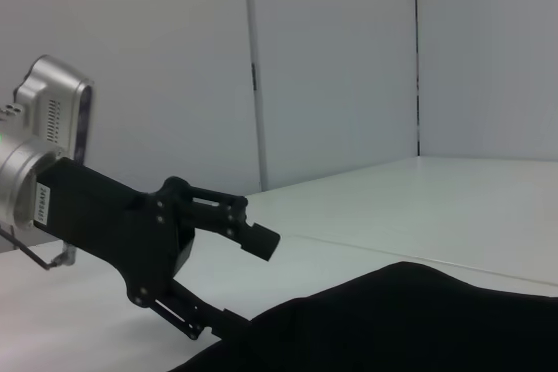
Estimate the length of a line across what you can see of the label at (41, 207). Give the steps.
Real size ≈ 2.5 cm
Opposite edges: (40, 223), (43, 185)
Size in the image = √((43 − 40)² + (223 − 185)²) = 38 px
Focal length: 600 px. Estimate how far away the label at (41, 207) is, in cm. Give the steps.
Depth = focal length × real size ÷ size in the image = 600 × 2.5 ÷ 38 = 39.5 cm
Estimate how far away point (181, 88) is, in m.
0.952
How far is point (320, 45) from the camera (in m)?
1.081
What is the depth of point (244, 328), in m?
0.437
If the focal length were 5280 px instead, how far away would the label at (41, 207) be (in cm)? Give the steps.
Depth = focal length × real size ÷ size in the image = 5280 × 2.5 ÷ 38 = 347.4 cm
